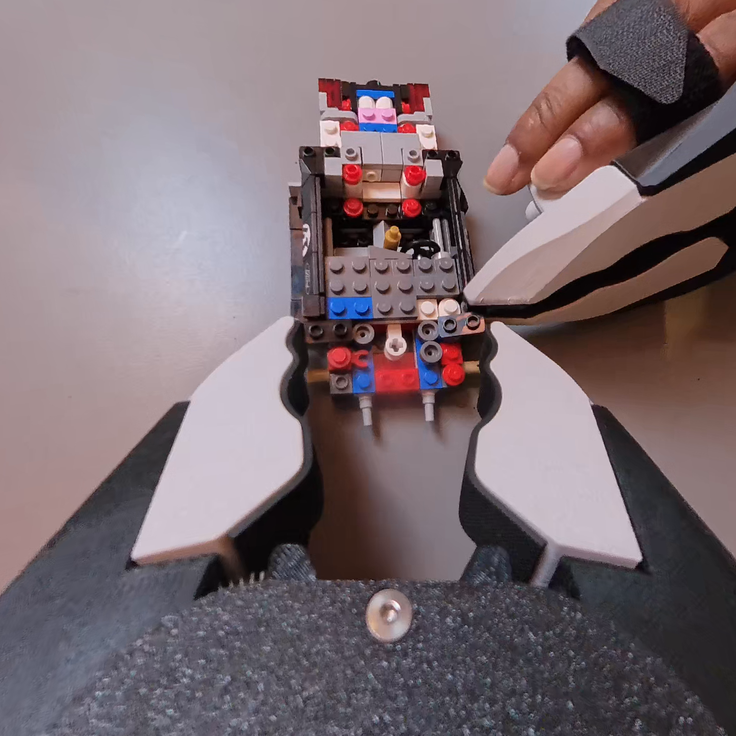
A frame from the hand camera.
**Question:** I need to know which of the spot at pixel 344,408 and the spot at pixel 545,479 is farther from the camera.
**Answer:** The spot at pixel 344,408

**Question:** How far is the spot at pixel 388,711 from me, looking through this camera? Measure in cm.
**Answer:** 4.3 cm

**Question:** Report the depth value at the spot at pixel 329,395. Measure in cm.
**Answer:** 14.9 cm

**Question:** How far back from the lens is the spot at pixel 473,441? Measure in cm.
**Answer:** 7.9 cm

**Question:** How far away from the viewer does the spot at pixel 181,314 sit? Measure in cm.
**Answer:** 15.4 cm

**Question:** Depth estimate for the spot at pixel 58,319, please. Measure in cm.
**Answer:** 15.1 cm

